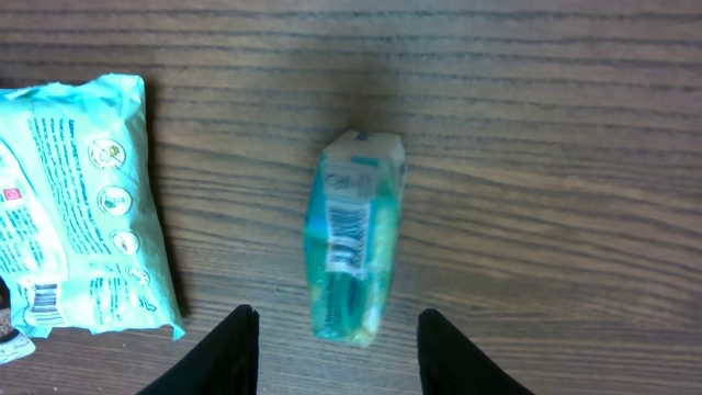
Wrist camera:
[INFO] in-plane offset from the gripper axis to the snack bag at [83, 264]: left 12.3 cm and down 2.6 cm
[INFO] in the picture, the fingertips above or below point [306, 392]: above
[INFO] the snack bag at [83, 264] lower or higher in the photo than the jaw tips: higher
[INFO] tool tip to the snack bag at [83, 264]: 14.0 cm
